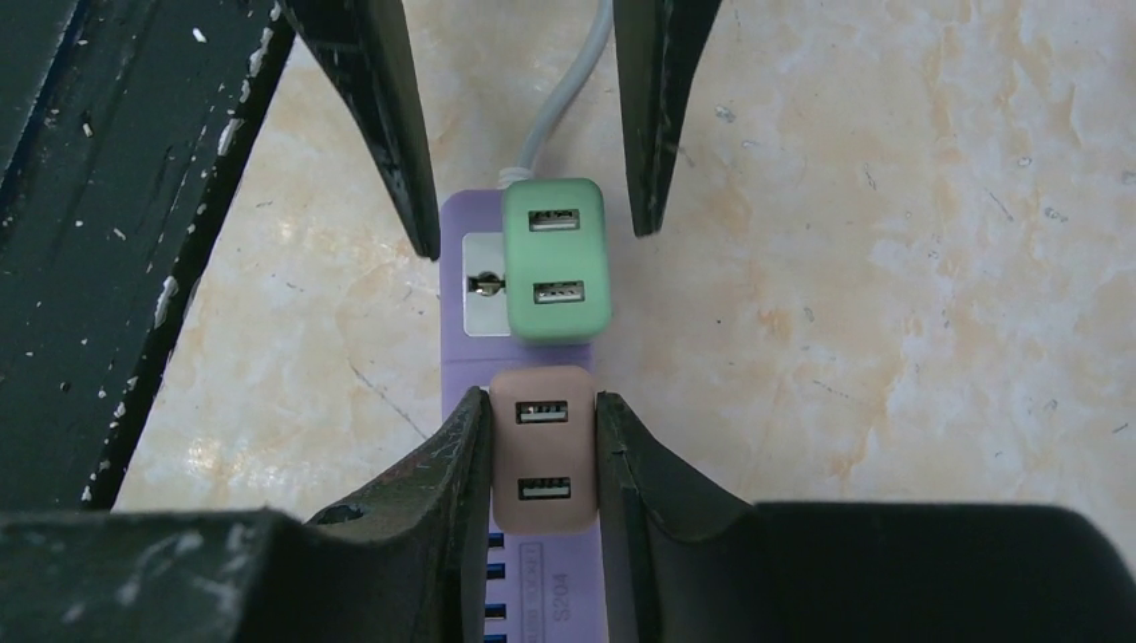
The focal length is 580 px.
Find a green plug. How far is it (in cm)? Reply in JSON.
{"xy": [557, 277], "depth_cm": 14.1}
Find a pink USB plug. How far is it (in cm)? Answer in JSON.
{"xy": [541, 398], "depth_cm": 13.8}
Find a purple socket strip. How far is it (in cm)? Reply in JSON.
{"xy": [545, 608], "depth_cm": 18.0}
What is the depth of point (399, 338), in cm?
21.2
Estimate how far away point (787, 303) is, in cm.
22.5
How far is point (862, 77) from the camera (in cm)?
23.4
